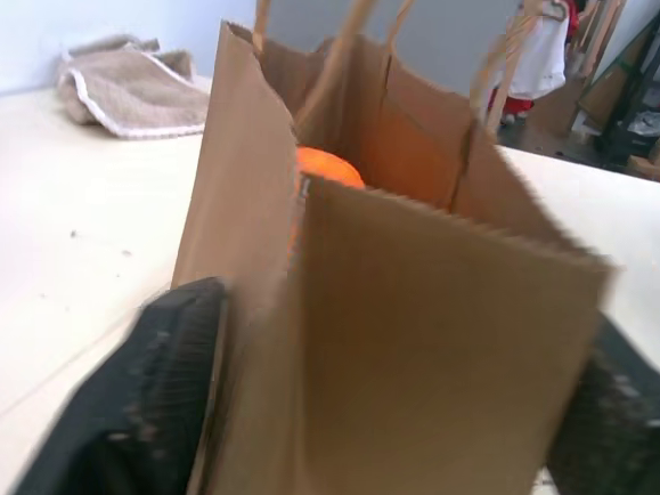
**From this vantage point, how far off is pixel (185, 84)?
[a] 28.0 cm
[b] 57.6 cm**
b

**How far away does pixel (135, 123) sit from the point where this was shot?
[a] 47.9 cm
[b] 23.3 cm**
a

**Verify: pixel (45, 31) has smaller depth from the camera than pixel (171, 370).
[a] Yes
[b] No**
b

